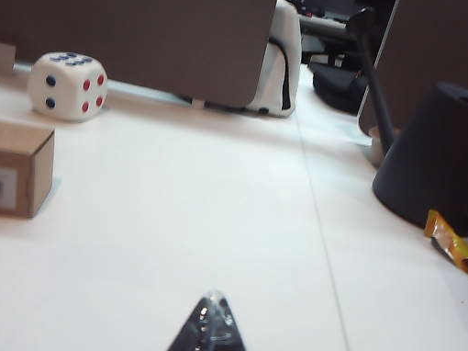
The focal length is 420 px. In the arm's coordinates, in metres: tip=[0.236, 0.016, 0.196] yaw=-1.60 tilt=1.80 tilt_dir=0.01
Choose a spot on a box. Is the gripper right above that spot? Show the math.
Box: at (0, 166)
Where the gripper would land: below the image
Gap right in the image: about -0.199 m
Gap up in the image: about 0.262 m
Image right, in the arm's axes = (cos(yaw), sin(yaw)) = (cos(-1.60), sin(-1.60)) = (-0.029, -1.000)
Image up, in the arm's axes = (-sin(yaw), cos(yaw)) = (1.000, -0.029)
Move = gap right * image right + gap up * image up = -0.199 * (-0.029, -1.000) + 0.262 * (1.000, -0.029) = (0.268, 0.191) m
New position = tip + move = (0.236, 0.016) + (0.268, 0.191) = (0.504, 0.207) m
Distance to move = sqrt(0.268^2 + 0.191^2) = 0.329 m
Lined up (within 0.02 m)? 0.329 >= 0.02, so no
